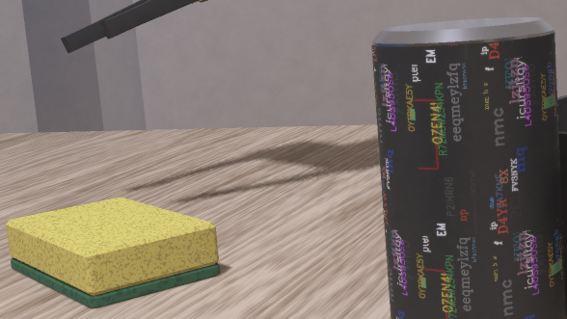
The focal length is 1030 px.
| foreground pick, the can @ x=472, y=191 vs the sponge @ x=113, y=250 | The can |
| foreground pick, the spot at pixel x=380, y=126 vs the spot at pixel x=94, y=140 | The spot at pixel x=380, y=126 |
| foreground pick, the spot at pixel x=75, y=261 vs the spot at pixel x=490, y=317 | The spot at pixel x=490, y=317 |
| foreground pick, the spot at pixel x=496, y=113 vs the spot at pixel x=200, y=232 | The spot at pixel x=496, y=113 |
| the spot at pixel x=170, y=249 depth | 49.8 cm |
| the sponge @ x=113, y=250 to the spot at pixel x=380, y=126 straight line | 16.8 cm |
| the spot at pixel x=170, y=249–the can @ x=472, y=191 distance | 19.4 cm |
